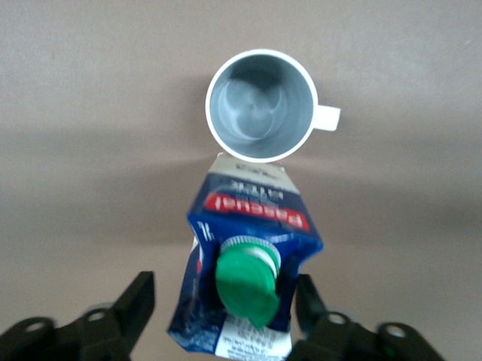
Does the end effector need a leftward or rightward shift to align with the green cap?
Right.

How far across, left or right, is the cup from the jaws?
Right: 3.2 centimetres.

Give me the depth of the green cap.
12.7 centimetres.

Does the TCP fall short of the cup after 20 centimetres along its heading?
No.

